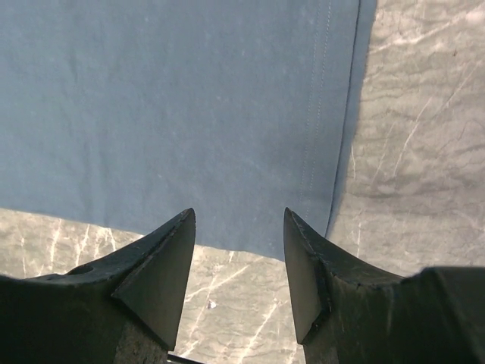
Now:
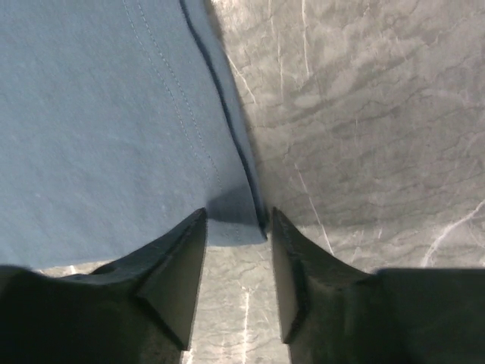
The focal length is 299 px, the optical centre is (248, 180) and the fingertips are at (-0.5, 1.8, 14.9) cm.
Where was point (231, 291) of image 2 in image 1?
[263, 299]
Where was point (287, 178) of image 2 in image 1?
[350, 231]
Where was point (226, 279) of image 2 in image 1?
[265, 288]
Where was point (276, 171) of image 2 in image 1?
[345, 223]
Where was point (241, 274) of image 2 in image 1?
[279, 288]
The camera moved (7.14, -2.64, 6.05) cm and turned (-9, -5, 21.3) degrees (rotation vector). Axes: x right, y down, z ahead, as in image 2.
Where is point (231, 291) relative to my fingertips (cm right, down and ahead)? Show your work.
Match in image 1: (263, 299)
Lens distortion: small
With the camera's turn undone = (263, 299) rotated by (9, 5, -21.3) degrees = (320, 232)
Parallax in x = 320 - 231 = 89 px
Pixels from centre = 320 - 248 = 72 px
Depth = (focal length × move right - pixels from centre × move ahead) / parallax = (299 × 7.14 - 72 × 6.05) / 89 = (2134.86 - 435.6) / 89 = 1699.26 / 89 = 19.1 cm
Right of the camera = (x - centre x) × depth / focal length = (231 - 248) × 19.1 / 299 = -1.1 cm
Down from the camera = (y - centre y) × depth / focal length = (291 - 180) × 19.1 / 299 = 7.1 cm
Offset = (right, down, depth) - fingertips = (-1.1, 7.1, 19.1) - (-0.5, 1.8, 14.9) = (-0.6, 5.3, 4.2) cm
Between the fingers? no
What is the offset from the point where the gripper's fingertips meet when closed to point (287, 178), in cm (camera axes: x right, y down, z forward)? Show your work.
Match in image 1: (350, 231)
Lens distortion: small
With the camera's turn undone = (350, 231) rotated by (9, 5, -21.3) degrees = (382, 139)
Parallax in x = 382 - 287 = 95 px
Pixels from centre = 382 - 248 = 134 px
Depth = (focal length × move right - pixels from centre × move ahead) / parallax = (299 × 7.14 - 134 × 6.05) / 95 = (2134.86 - 810.7) / 95 = 1324.16 / 95 = 13.9 cm
Right of the camera = (x - centre x) × depth / focal length = (287 - 248) × 13.9 / 299 = 1.8 cm
Down from the camera = (y - centre y) × depth / focal length = (178 - 180) × 13.9 / 299 = -0.1 cm
Offset = (right, down, depth) - fingertips = (1.8, -0.1, 13.9) - (-0.5, 1.8, 14.9) = (2.3, -1.9, -1.0) cm
Between the fingers? no
